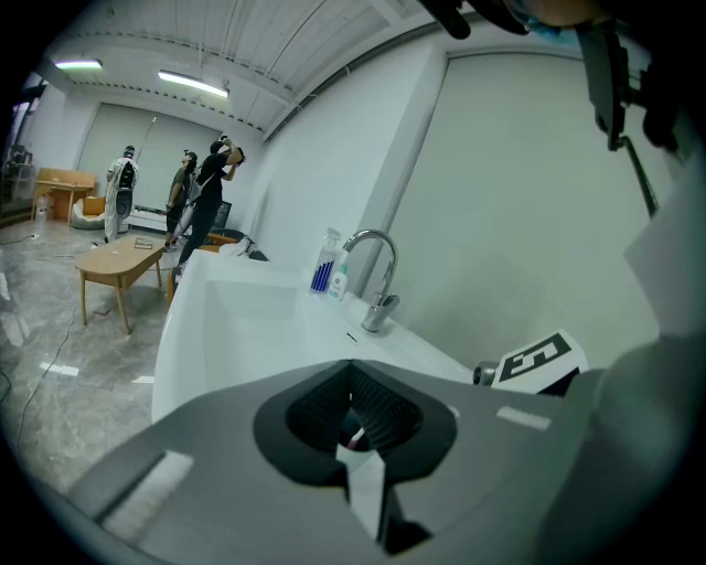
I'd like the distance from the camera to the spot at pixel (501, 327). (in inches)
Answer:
I'd say 16 inches.
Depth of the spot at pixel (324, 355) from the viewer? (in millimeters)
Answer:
Somewhere near 460 millimeters.
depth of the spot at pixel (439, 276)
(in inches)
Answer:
Around 22 inches.
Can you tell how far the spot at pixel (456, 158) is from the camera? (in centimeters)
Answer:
Its depth is about 53 centimeters.
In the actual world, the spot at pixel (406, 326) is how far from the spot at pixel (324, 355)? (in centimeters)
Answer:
About 33 centimeters, straight-line.
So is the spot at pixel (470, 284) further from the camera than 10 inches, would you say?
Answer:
Yes.
